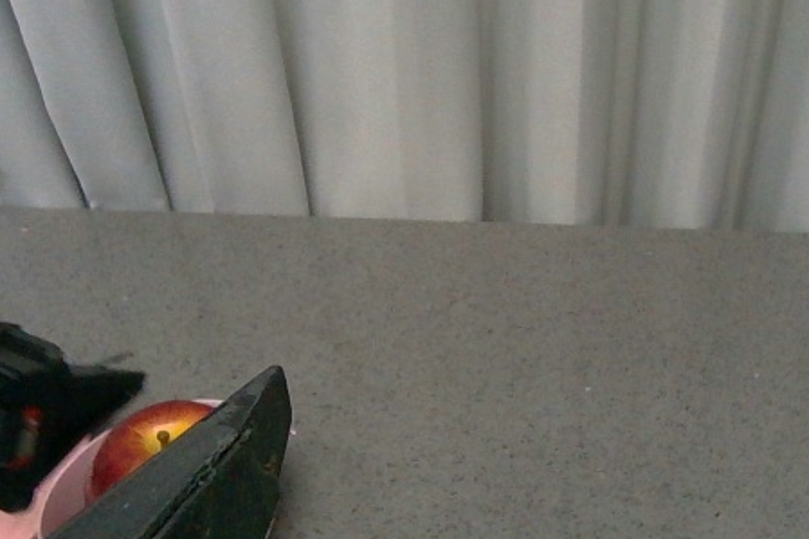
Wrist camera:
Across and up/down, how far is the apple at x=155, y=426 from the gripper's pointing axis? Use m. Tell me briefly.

You'd move 0.199 m to the left and 0.217 m down.

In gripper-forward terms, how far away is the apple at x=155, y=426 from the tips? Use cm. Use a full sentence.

Moving straight along its axis, the tool tip reaches the level of the apple at x=155, y=426 after 20.0 cm.

